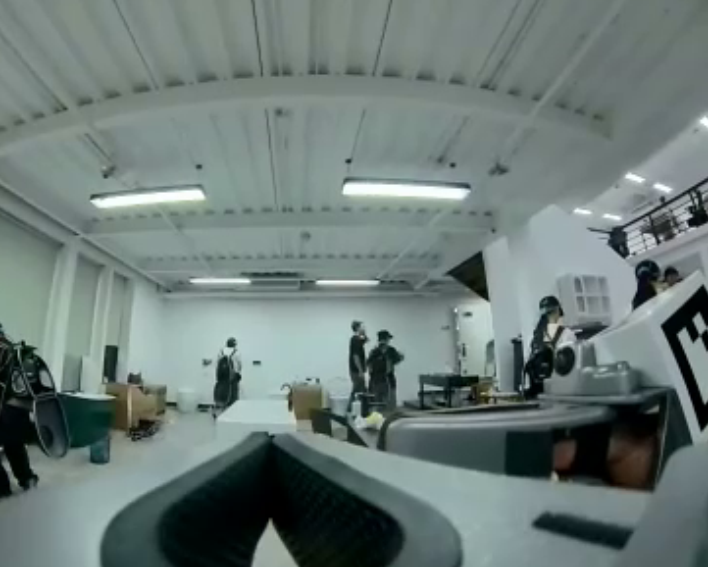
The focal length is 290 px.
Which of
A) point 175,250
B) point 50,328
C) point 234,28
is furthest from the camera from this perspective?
point 175,250

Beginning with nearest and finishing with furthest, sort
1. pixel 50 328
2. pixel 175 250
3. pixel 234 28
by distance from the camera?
1. pixel 234 28
2. pixel 50 328
3. pixel 175 250

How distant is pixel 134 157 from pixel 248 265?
2642mm

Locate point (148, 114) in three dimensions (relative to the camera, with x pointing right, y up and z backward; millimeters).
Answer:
(-1248, 1122, -1439)

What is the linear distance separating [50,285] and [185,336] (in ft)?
7.497

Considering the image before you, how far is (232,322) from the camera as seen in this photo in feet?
15.017

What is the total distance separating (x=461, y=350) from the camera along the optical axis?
5541 millimetres

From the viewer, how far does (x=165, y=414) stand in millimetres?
4059

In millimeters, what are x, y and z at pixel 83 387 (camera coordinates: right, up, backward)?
(-3874, -1576, -3010)

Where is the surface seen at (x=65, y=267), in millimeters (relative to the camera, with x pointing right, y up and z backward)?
(-3606, 236, -2615)

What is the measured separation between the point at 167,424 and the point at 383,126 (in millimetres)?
4775

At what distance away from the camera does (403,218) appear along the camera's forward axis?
3.757 meters

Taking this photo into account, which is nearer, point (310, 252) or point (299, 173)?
point (299, 173)

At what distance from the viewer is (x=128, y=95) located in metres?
1.403

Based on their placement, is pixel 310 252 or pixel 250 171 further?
pixel 310 252

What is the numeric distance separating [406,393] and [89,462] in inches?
186.48

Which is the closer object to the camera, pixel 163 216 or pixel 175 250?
pixel 163 216

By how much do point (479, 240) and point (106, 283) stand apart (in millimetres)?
5824

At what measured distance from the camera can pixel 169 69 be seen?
1.366 meters

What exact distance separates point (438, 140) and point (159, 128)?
2.294 metres

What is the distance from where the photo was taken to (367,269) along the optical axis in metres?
5.034

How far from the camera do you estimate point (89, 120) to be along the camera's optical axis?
1.310 m

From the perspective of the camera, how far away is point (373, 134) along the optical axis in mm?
2344
